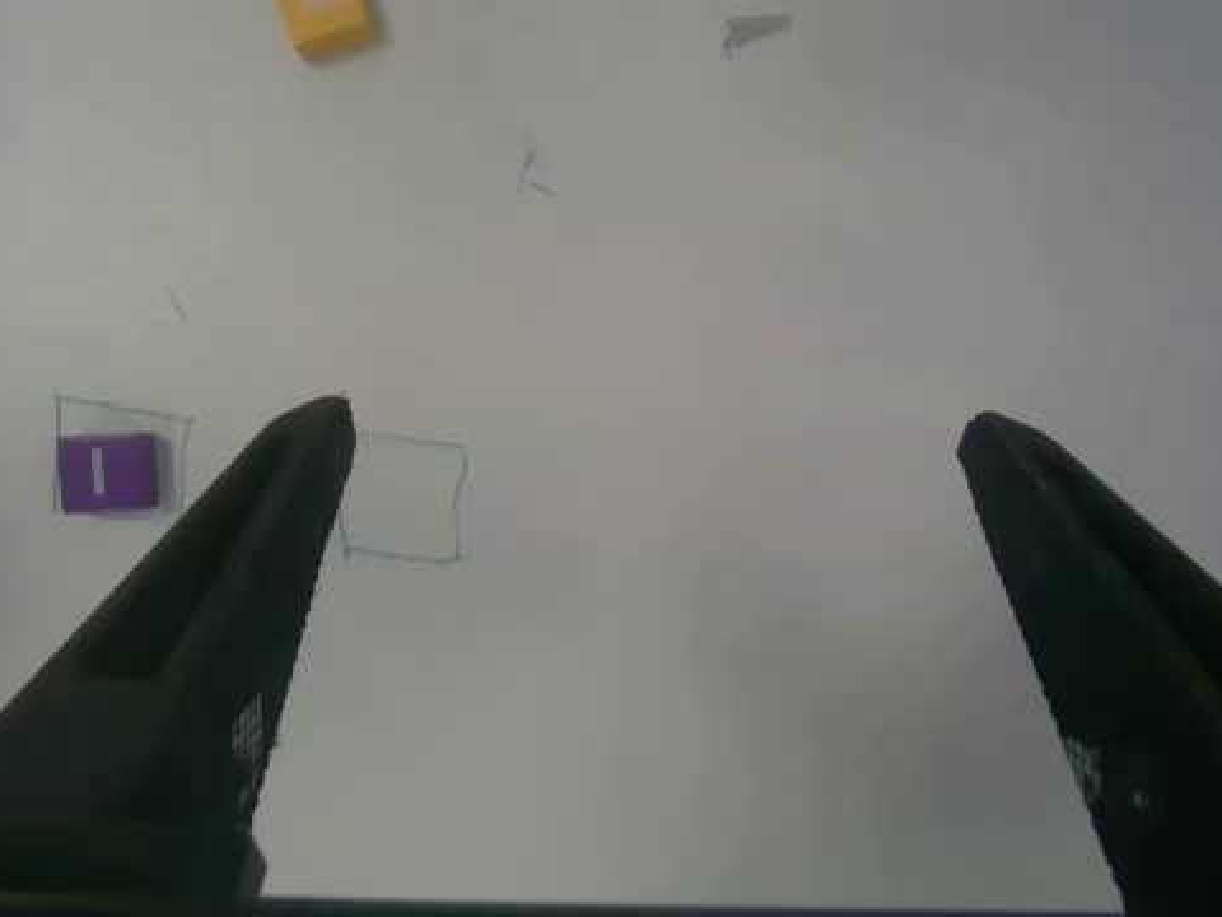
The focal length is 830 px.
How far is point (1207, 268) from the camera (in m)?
0.344
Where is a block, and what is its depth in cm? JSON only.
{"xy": [103, 462], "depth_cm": 30.9}
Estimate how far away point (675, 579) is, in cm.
34.2
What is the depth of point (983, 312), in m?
0.341
